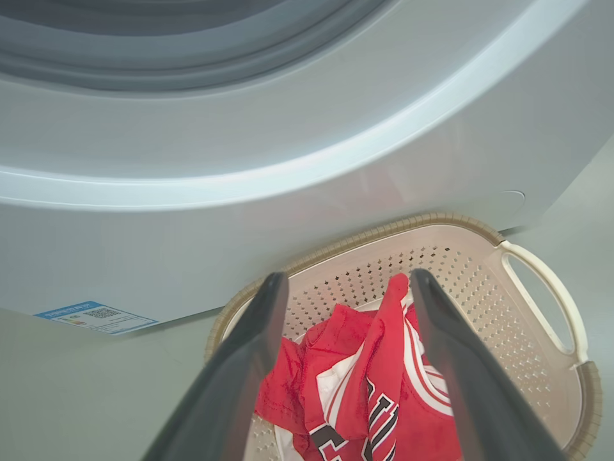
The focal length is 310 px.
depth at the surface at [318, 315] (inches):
12.3
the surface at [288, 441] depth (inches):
10.5
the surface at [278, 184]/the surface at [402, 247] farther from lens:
surface at [402, 247]
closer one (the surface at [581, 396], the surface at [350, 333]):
surface at [581, 396]
